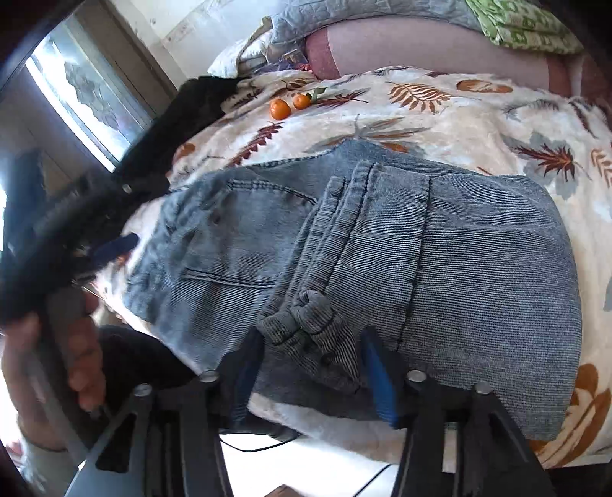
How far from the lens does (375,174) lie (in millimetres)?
171

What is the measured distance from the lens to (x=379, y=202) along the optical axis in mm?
160

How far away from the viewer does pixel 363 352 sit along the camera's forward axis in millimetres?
107

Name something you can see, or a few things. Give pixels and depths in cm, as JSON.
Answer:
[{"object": "floor", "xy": [306, 470], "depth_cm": 48.2}, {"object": "jeans", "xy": [459, 268], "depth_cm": 11.7}]

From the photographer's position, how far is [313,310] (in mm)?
124

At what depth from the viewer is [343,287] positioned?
140 millimetres

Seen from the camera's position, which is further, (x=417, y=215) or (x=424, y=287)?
(x=417, y=215)

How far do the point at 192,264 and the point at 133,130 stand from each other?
3.880 ft

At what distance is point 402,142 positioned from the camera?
23.2 cm

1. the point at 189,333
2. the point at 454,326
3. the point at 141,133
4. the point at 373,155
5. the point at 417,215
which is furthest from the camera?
the point at 141,133

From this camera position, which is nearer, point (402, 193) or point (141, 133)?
point (402, 193)

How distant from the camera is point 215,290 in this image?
17.5cm

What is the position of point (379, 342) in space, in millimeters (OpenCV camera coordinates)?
(31, 32, 98)

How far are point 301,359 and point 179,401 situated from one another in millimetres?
72

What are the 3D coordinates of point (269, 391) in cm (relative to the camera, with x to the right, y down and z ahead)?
(-2.4, 7.3, 12.6)

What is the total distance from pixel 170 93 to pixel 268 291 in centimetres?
139.1

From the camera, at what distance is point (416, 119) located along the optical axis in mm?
249
